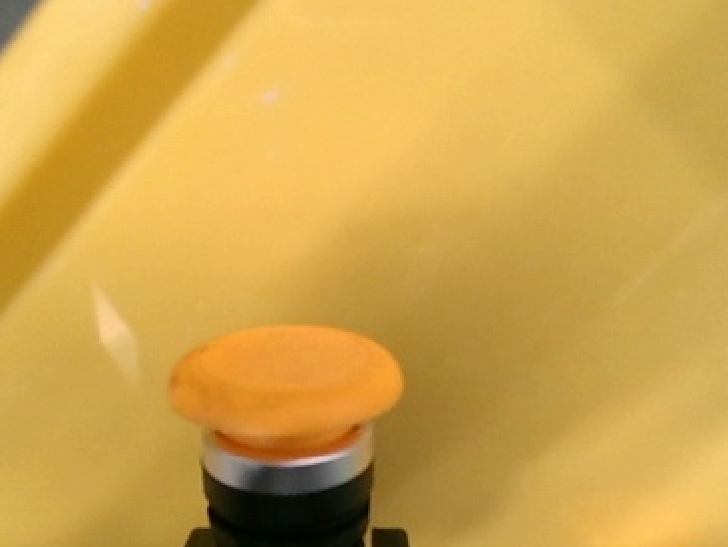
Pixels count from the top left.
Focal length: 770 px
Prompt: How far are the spot at [231, 60] and the yellow button at pixel [287, 398] from each other?
Options: 0.073 metres | 0.111 metres
Response: 0.073 metres

Prompt: Which one is closer up, the spot at [569, 404] or the yellow button at pixel [287, 398]?
Options: the spot at [569, 404] | the yellow button at pixel [287, 398]
Response: the yellow button at pixel [287, 398]

Prompt: Need depth of the spot at [295, 430] from the camera.
Options: 0.073 metres | 0.122 metres
Response: 0.122 metres

Prompt: Estimate the camera's range to the spot at [231, 60].
Options: 0.222 metres | 0.313 metres | 0.111 metres | 0.157 metres
Response: 0.157 metres

Prompt: distance from camera to the spot at [627, 265]?
Options: 0.249 metres | 0.178 metres
Response: 0.178 metres

